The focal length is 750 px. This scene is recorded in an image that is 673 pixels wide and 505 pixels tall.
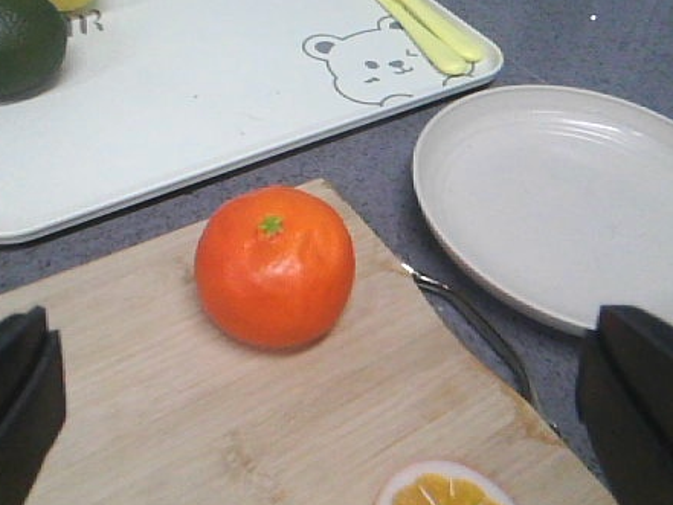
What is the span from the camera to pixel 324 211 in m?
0.33

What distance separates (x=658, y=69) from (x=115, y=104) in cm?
39.9

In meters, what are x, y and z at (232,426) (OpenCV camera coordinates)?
(-0.042, 0.070, 0.310)

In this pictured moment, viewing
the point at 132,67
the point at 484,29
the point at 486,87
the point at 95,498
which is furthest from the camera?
the point at 484,29

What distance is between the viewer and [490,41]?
56.9 cm

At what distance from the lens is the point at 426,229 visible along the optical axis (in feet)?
1.38

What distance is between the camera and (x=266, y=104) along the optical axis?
47.8 centimetres

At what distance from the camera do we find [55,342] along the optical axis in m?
0.10

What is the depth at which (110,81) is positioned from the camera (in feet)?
1.57

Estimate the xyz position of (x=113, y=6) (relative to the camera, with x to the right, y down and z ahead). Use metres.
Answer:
(-0.165, -0.182, 0.540)

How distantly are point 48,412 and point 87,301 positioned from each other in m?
0.26

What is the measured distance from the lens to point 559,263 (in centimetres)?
40.9

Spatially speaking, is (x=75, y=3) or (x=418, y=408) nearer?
(x=418, y=408)

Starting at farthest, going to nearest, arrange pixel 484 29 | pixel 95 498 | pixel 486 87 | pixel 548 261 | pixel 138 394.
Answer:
pixel 484 29 → pixel 486 87 → pixel 548 261 → pixel 138 394 → pixel 95 498

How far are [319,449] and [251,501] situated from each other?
0.111 ft

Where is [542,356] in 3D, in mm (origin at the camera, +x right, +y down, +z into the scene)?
(99, 49, 369)

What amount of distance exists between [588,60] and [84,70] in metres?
0.37

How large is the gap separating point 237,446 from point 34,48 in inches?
10.43

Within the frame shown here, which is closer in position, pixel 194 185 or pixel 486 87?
pixel 194 185

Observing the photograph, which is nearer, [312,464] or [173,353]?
[312,464]

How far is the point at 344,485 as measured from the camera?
11.76 inches

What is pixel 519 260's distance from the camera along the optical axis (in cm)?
40.7

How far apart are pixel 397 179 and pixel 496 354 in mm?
131
